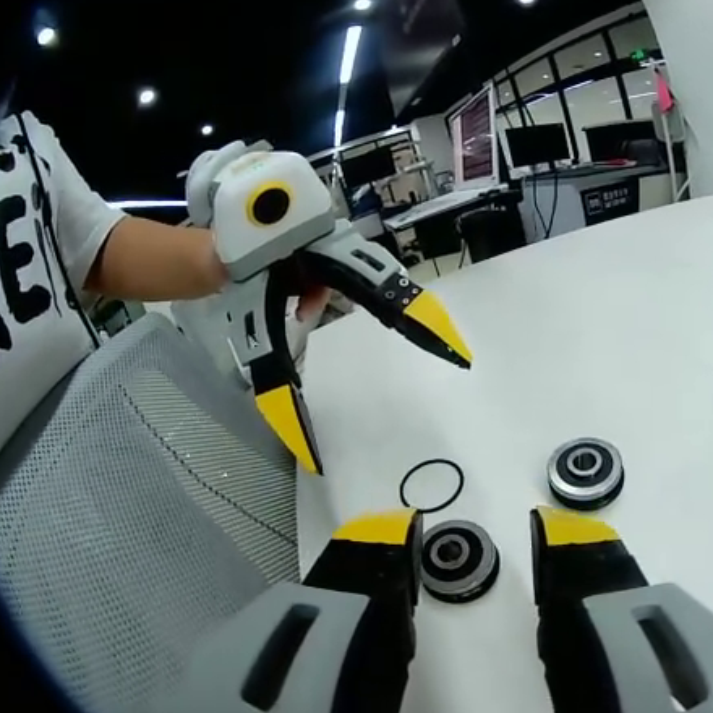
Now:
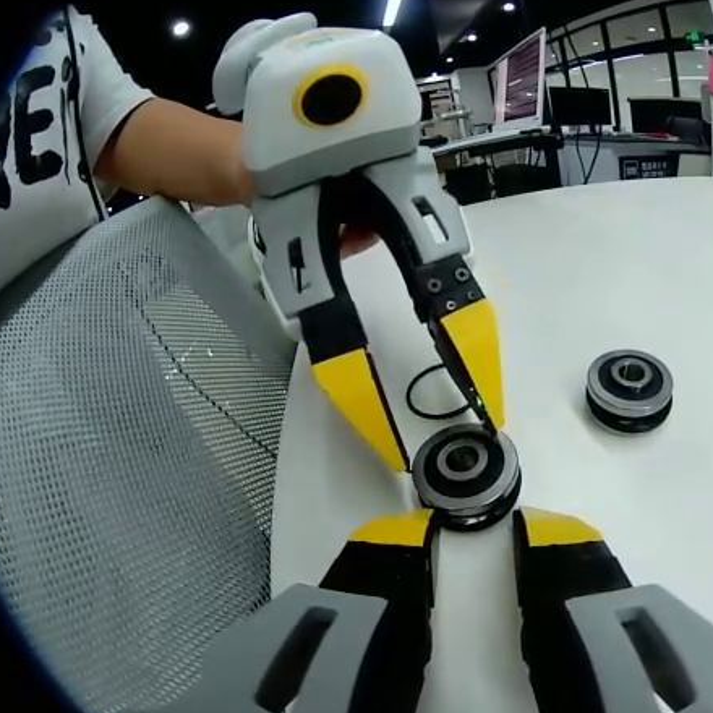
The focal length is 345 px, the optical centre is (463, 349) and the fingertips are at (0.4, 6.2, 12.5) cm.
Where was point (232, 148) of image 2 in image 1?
[205, 251]
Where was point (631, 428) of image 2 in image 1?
[591, 506]
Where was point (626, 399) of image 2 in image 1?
[582, 486]
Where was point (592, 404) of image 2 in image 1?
[553, 492]
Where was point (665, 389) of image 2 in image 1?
[616, 469]
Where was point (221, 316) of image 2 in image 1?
[224, 425]
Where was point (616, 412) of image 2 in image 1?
[575, 498]
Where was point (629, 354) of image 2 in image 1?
[582, 442]
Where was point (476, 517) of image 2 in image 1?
[463, 594]
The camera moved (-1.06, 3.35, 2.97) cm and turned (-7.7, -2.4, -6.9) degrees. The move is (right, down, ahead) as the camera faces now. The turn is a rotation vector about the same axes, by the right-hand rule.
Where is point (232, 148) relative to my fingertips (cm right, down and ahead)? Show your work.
In image 1: (205, 251)
Lens distortion: too large to triangulate
Estimated depth ≈ 16.0 cm
Right of the camera ≈ -15.3 cm
Down from the camera ≈ -13.4 cm
Offset = (right, down, depth) − fingertips = (-15.3, -13.4, 16.0) − (0.4, 6.2, 12.5) = (-15.7, -19.6, 3.5) cm
Is that point where the fingertips would close? no
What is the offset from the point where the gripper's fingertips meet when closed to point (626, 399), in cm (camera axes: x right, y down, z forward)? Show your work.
In image 1: (582, 486)
Lens distortion: too large to triangulate
Estimated depth ≈ 13.5 cm
Right of the camera ≈ 6.9 cm
Down from the camera ≈ 2.1 cm
Offset = (right, down, depth) − fingertips = (6.9, 2.1, 13.5) − (0.4, 6.2, 12.5) = (6.5, -4.1, 1.0) cm
Is that point where the fingertips would close? no
